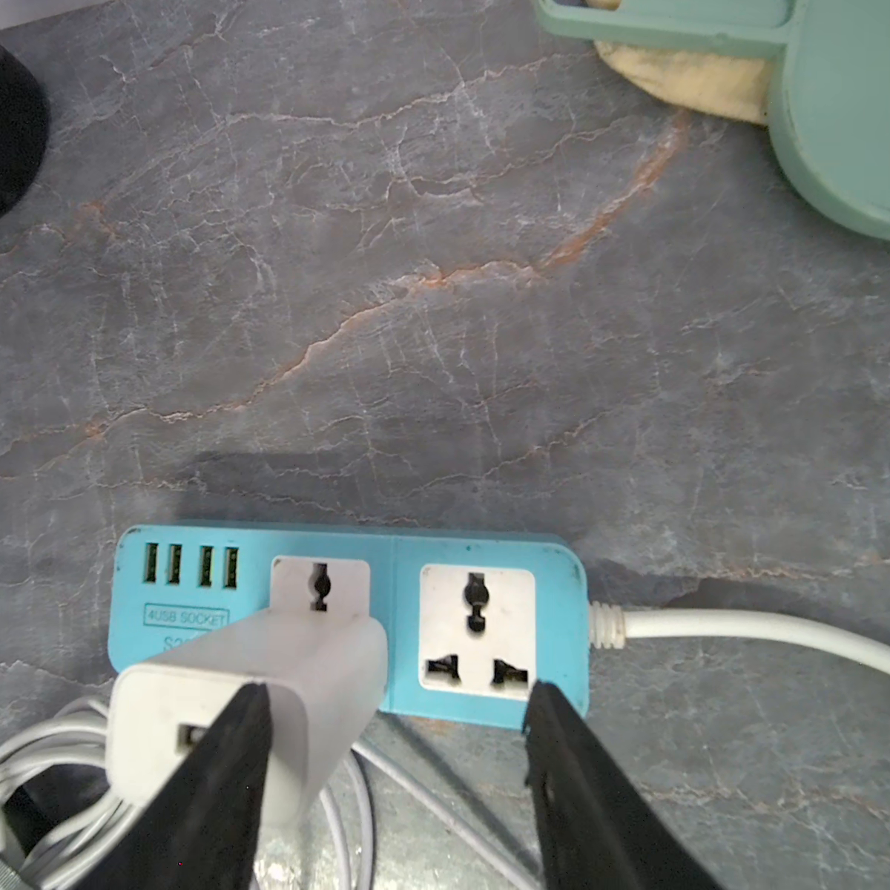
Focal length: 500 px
TCP to the blue power strip located at (205, 585) along tool axis	6.6 cm
the blue power strip located at (205, 585) sideways correction	6.3 cm to the left
